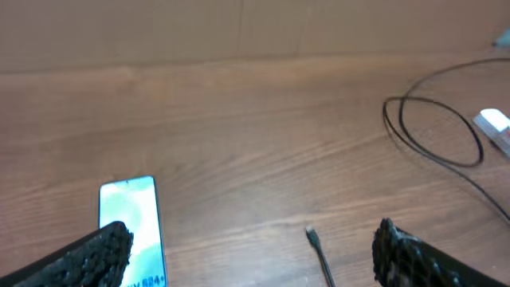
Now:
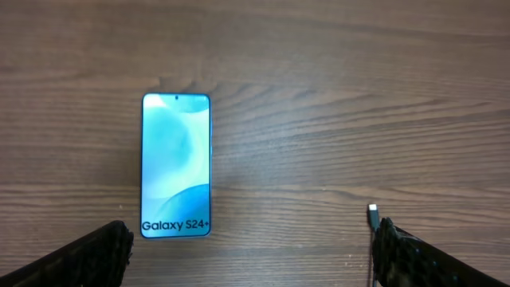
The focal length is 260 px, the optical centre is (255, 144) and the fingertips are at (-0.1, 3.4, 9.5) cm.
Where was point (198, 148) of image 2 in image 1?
[148, 216]
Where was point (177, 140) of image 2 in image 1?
[129, 214]
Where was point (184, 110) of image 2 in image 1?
[134, 189]
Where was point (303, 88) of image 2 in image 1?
[225, 157]
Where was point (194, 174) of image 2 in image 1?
[146, 237]
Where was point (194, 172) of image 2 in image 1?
[146, 236]
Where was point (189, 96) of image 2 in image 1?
[137, 179]
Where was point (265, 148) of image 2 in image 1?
[205, 205]
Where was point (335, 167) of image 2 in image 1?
[266, 205]
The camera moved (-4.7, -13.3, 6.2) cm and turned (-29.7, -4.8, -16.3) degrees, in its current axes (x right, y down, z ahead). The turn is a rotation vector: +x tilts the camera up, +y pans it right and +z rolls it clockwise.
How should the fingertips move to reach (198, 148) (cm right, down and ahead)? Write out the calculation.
Match in image 1: (148, 216)
Lens distortion: small
Corrected for the turn = (148, 216) rotated by (29.7, 4.8, 16.3) degrees = (175, 50)
Shift in y = 50 - 148 = -98 px
Pixels from centre = 50 - 144 = -94 px
Depth = (focal length × move down - pixels from centre × move ahead) / shift = (260 × (-13.3) - (-94) × 6.2) / (-98) = (-3458 - (-582.8)) / (-98) = -2875.2 / (-98) = 29.3 cm
Right of the camera = (x - centre x) × depth / focal length = (198 - 255) × 29.3 / 260 = -6.4 cm
Down from the camera = (y - centre y) × depth / focal length = (148 - 144) × 29.3 / 260 = 0.5 cm
Offset = (right, down, depth) - fingertips = (-6.4, 0.5, 29.3) - (-0.1, 3.4, 9.5) = (-6.3, -2.9, 19.8) cm
Is that point where the fingertips would close? no
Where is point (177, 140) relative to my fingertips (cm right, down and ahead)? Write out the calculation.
Match in image 1: (129, 214)
Lens distortion: small
Corrected for the turn = (129, 214) rotated by (29.7, 4.8, 16.3) degrees = (157, 42)
Shift in y = 42 - 140 = -98 px
Pixels from centre = 42 - 144 = -102 px
Depth = (focal length × move down - pixels from centre × move ahead) / shift = (260 × (-13.3) - (-102) × 6.2) / (-98) = (-3458 - (-632.4)) / (-98) = -2825.6 / (-98) = 28.8 cm
Right of the camera = (x - centre x) × depth / focal length = (177 - 255) × 28.8 / 260 = -8.6 cm
Down from the camera = (y - centre y) × depth / focal length = (140 - 144) × 28.8 / 260 = -0.4 cm
Offset = (right, down, depth) - fingertips = (-8.6, -0.4, 28.8) - (-0.1, 3.4, 9.5) = (-8.5, -3.8, 19.3) cm
Is that point where the fingertips would close? no
